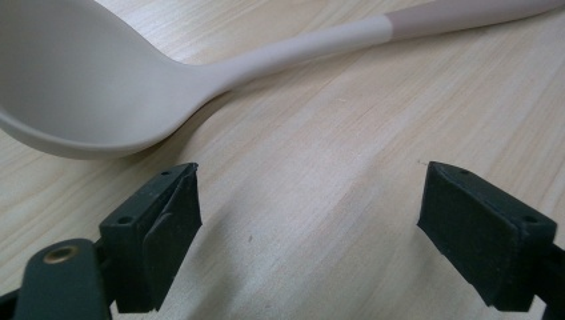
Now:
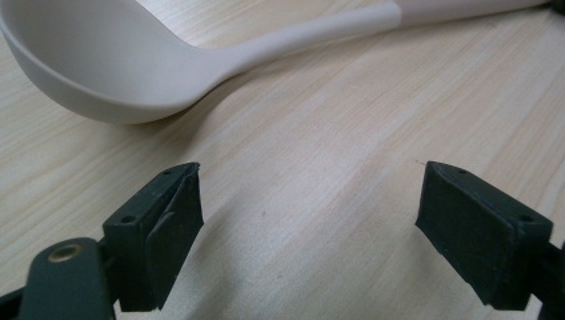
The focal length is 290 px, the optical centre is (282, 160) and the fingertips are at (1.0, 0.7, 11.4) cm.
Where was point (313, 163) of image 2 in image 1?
[302, 182]
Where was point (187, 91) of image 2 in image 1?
[172, 115]
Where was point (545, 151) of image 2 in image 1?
[540, 161]
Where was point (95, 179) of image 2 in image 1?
[74, 206]
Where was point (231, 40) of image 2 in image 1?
[216, 55]
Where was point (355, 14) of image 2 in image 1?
[343, 29]
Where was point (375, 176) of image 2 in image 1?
[367, 192]
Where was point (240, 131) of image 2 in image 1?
[225, 150]
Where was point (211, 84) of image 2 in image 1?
[195, 105]
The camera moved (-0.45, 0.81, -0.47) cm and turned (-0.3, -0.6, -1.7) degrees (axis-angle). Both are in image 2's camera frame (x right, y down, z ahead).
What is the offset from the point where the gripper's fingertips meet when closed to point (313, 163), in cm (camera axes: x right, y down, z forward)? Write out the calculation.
Same point in image 1: (302, 182)
Lens distortion: small
With the camera's turn undone = (302, 182) rotated by (0.3, 0.6, 1.7) degrees = (304, 181)
Disparity in y = 181 - 163 = 18 px
Pixels from centre = 181 - 160 = 21 px
Depth = (focal length * move down - pixels from centre * move ahead) / disparity = (290 * 0.81 - 21 * (-0.47)) / 18 = (234.9 - (-9.87)) / 18 = 244.77 / 18 = 13.6 cm
Right of the camera = (x - centre x) * depth / focal length = (313 - 282) * 13.6 / 290 = 1.5 cm
Down from the camera = (y - centre y) * depth / focal length = (163 - 160) * 13.6 / 290 = 0.1 cm
Offset = (right, down, depth) - fingertips = (1.5, 0.1, 13.6) - (1.0, 0.7, 11.4) = (0.5, -0.6, 2.2) cm
Between the fingers? no
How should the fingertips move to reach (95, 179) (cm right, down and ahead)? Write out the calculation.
Same point in image 1: (74, 206)
Lens distortion: small
With the camera's turn undone = (74, 206) rotated by (0.3, 0.6, 1.7) degrees = (77, 198)
Disparity in y = 198 - 179 = 19 px
Pixels from centre = 198 - 160 = 38 px
Depth = (focal length * move down - pixels from centre * move ahead) / disparity = (290 * 0.81 - 38 * (-0.47)) / 19 = (234.9 - (-17.86)) / 19 = 252.76 / 19 = 13.3 cm
Right of the camera = (x - centre x) * depth / focal length = (95 - 282) * 13.3 / 290 = -8.6 cm
Down from the camera = (y - centre y) * depth / focal length = (179 - 160) * 13.3 / 290 = 0.9 cm
Offset = (right, down, depth) - fingertips = (-8.6, 0.9, 13.3) - (1.0, 0.7, 11.4) = (-9.6, 0.2, 1.9) cm
Between the fingers? no
